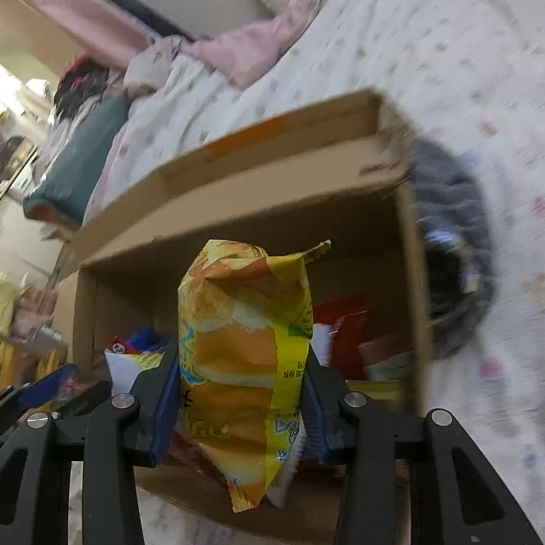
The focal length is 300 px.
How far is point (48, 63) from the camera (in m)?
1.10
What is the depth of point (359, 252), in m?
0.21
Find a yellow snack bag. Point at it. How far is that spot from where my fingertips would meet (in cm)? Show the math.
Where the fingertips would meet: at (241, 351), depth ≈ 12.9 cm
Yellow snack bag: at (246, 359), depth ≈ 9.0 cm
Forward = object depth − fingertip depth = 9.0 − 12.9 = -3.9 cm
Right of the fingertips ≈ 0.1 cm
Down from the fingertips ≈ -0.9 cm
Straight-line distance = √(forward² + right² + down²) = √((-3.9)² + 0.1² + (-0.9)²) = 4.0 cm
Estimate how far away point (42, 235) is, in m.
0.86
